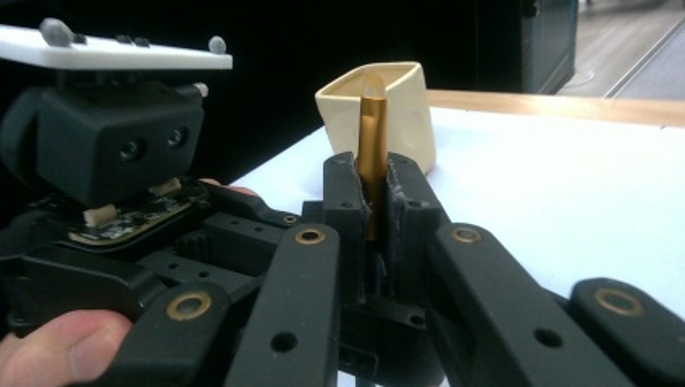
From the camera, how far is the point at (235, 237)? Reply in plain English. Looks like 12.7 cm.
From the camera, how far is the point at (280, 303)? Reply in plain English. Looks like 5.3 cm.
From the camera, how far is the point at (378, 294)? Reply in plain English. Looks like 9.6 cm.
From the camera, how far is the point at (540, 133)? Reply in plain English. Looks like 37.3 cm.
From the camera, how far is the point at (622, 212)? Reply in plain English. Looks like 25.7 cm.
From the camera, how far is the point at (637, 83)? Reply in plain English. Looks like 177.6 cm.
